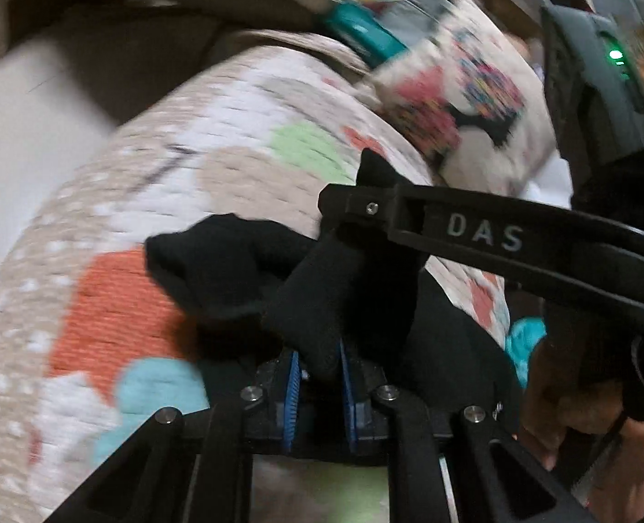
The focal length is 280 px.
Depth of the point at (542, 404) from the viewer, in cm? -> 6.3
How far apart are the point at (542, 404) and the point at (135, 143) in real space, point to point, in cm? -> 28.4
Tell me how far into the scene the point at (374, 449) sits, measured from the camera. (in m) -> 0.063
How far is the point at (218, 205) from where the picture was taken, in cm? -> 18.2
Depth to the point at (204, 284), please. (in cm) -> 13.3
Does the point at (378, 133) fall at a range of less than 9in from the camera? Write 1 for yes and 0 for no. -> 0
